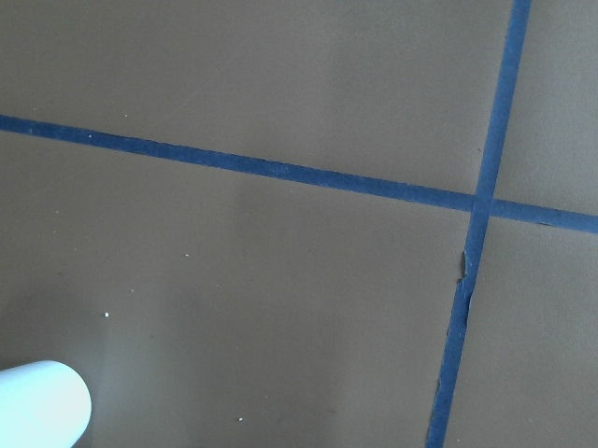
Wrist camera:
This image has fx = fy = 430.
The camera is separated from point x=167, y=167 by 272 mm.
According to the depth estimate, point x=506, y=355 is 253 mm from the camera.
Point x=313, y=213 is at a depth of 263 mm.
